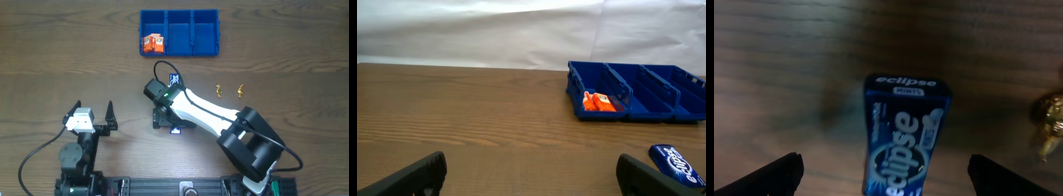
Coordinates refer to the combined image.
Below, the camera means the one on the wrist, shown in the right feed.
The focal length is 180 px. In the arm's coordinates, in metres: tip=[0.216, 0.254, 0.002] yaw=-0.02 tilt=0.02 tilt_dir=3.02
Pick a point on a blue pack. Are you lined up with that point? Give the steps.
Blue pack: pixel (906, 143)
Spot straight below the gripper: (888, 154)
Error right in the picture ≈ 0.009 m
Error up in the picture ≈ 0.013 m
Picture right, in the arm's axes = (cos(yaw), sin(yaw)) = (cos(-0.02), sin(-0.02)) = (1.000, -0.020)
Picture up, in the arm's axes = (-sin(yaw), cos(yaw)) = (0.020, 1.000)
Move = error right × picture right + error up × picture up = 0.009 × (1.000, -0.020) + 0.013 × (0.020, 1.000) = (0.009, 0.013) m
Goal = tip + move = (0.216, 0.254) + (0.009, 0.013) = (0.225, 0.267) m
Length of the move = √(0.009² + 0.013²) = 0.016 m
Lined up (within 0.02 m)? 0.016 < 0.02, so yes
